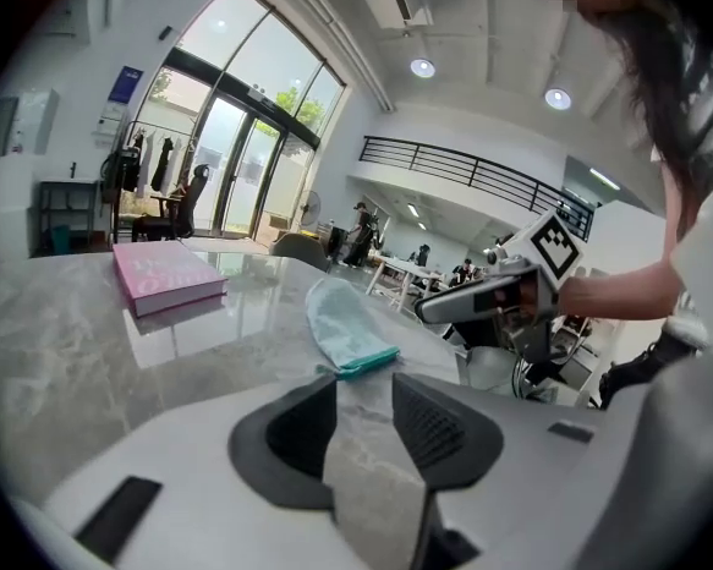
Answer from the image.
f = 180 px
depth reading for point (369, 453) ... 0.14 m
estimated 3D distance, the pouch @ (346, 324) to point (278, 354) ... 0.12 m
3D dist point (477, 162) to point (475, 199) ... 0.94 m
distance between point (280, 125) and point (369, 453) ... 4.41 m
